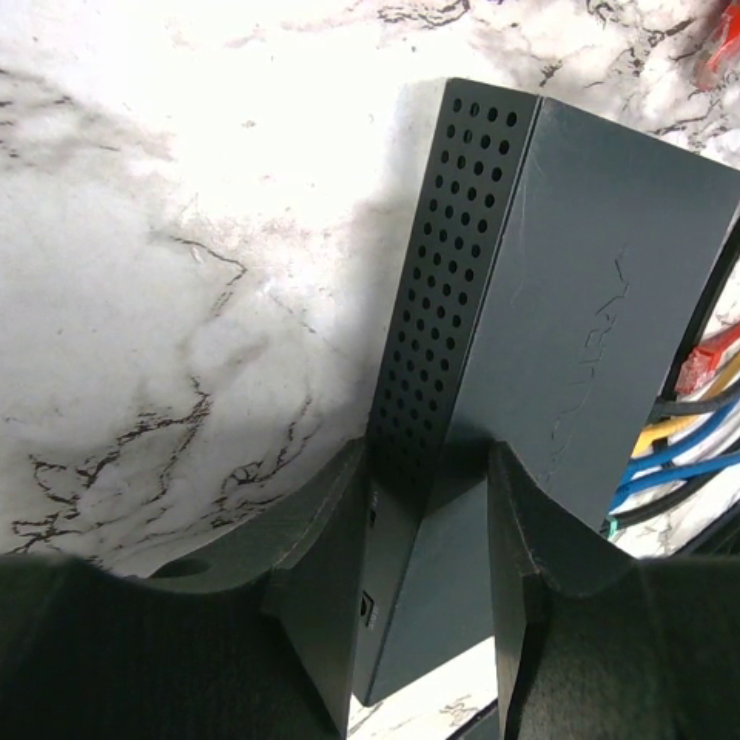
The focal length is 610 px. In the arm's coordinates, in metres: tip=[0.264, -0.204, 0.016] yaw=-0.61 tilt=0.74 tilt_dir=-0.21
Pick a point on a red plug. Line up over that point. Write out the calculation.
Red plug: at (720, 42)
Spot straight below the gripper: (426, 454)
Error right in the picture ≈ 0.119 m
Error up in the picture ≈ 0.082 m
Picture right, in the arm's axes = (cos(yaw), sin(yaw)) = (cos(-0.61), sin(-0.61)) = (0.820, -0.573)
Picture up, in the arm's axes = (-sin(yaw), cos(yaw)) = (0.573, 0.820)
Move = error right · picture right + error up · picture up = 0.119 · (0.820, -0.573) + 0.082 · (0.573, 0.820) = (0.145, -0.001) m
New position = tip + move = (0.264, -0.204) + (0.145, -0.001) = (0.409, -0.205) m
Length of the move = √(0.145² + (-0.001)²) = 0.145 m
Lined up already (within 0.02 m)? 0.145 ≥ 0.02, so no
